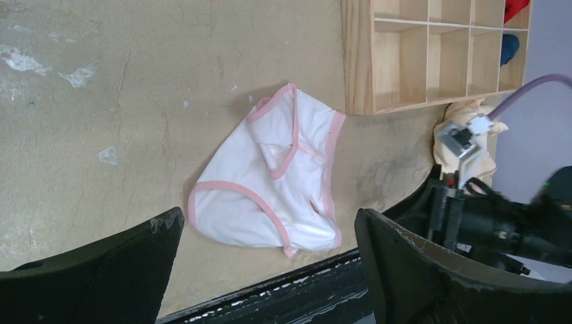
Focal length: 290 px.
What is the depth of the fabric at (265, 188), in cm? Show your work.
Physical size ≈ 17.6 cm
Edges: (264, 246), (268, 98)
Size in the image = √((268 - 264)² + (246 - 98)²) = 148 px
Distance = focal length · physical size / size in the image = 290 · 17.6 / 148 = 34.5 cm
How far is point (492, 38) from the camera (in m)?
0.507
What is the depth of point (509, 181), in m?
0.690
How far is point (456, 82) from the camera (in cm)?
48.0
